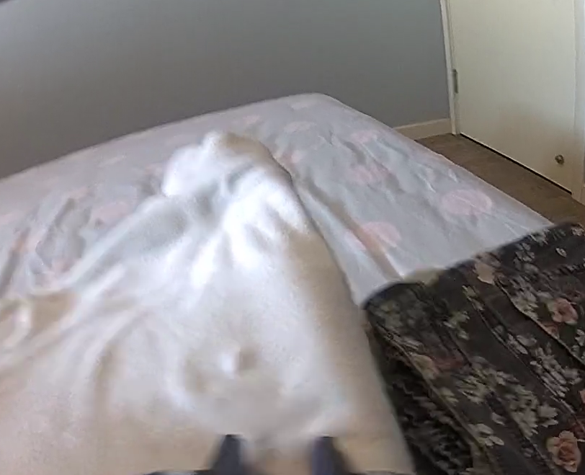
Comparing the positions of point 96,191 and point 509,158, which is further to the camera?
point 509,158

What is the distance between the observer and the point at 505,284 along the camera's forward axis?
0.338 meters

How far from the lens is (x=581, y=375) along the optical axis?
0.882ft

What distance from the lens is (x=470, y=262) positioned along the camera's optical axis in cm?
36.0

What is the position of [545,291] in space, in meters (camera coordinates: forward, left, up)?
(0.332, -0.170, -0.031)

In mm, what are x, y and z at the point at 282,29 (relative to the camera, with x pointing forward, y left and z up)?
(2064, 38, 846)

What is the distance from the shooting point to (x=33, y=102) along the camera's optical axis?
1.908 meters

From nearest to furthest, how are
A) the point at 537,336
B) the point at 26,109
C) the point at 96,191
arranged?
1. the point at 537,336
2. the point at 96,191
3. the point at 26,109

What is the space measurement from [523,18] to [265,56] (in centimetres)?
100.3

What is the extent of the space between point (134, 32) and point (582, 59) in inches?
61.91

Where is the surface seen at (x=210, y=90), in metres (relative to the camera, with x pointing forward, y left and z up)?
(2.089, 0.320, 0.595)

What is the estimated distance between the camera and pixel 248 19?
201.8cm

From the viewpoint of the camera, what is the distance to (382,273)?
550mm

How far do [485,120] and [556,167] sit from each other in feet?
1.426

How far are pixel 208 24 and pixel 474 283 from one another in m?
1.912

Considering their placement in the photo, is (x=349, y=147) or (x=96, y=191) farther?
(x=96, y=191)

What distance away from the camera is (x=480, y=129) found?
6.965 ft

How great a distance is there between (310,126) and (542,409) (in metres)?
0.800

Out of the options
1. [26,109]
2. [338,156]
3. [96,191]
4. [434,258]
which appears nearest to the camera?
[434,258]

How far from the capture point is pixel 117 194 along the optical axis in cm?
96.5

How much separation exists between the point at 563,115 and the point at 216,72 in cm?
129.4

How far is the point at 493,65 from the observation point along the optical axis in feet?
6.238

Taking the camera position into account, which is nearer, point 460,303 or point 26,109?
point 460,303
